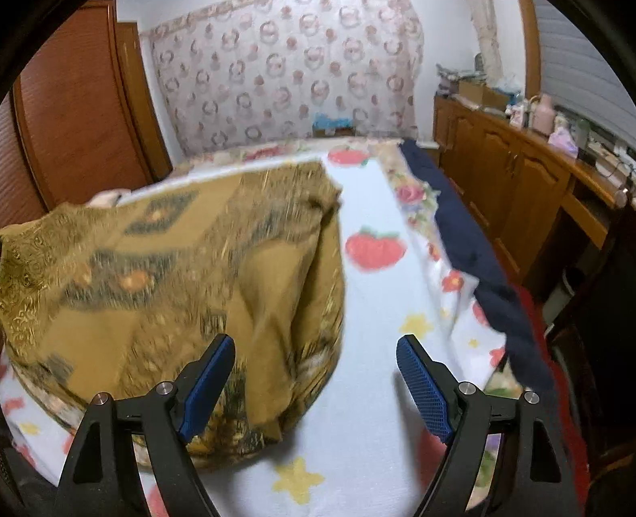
depth from camera for the wooden sideboard at pixel [519, 187]
a) 84.2 cm
b) 39.1 cm
c) 18.1 cm
a)
What depth does the camera see the dark blue blanket at pixel [479, 264] at?
a) 33.3 cm
b) 22.4 cm
c) 49.5 cm
c)
Is the surface at [189, 256] at less than 30 cm from the camera?
a) No
b) Yes
b)
Give me the range from the camera to the surface at [182, 406].
a) 3.8 cm
b) 9.4 cm
c) 6.0 cm
c)
I need to know which is nearer the camera, the surface at [192, 106] or the surface at [344, 429].
a) the surface at [344, 429]
b) the surface at [192, 106]
a)
In terms of depth, which comes first from the camera: the surface at [273, 263] or the surface at [288, 460]?
a) the surface at [273, 263]
b) the surface at [288, 460]
b)
Is the surface at [214, 91] more than 300 cm from where the picture was taken?
a) No
b) Yes
a)
Give an estimate of the distance between the wooden sideboard at pixel [519, 187] and the dark blue blanket at pixel [479, 264].
a) 74.1 cm
b) 18.5 cm
c) 148.4 cm
d) 37.0 cm
a)
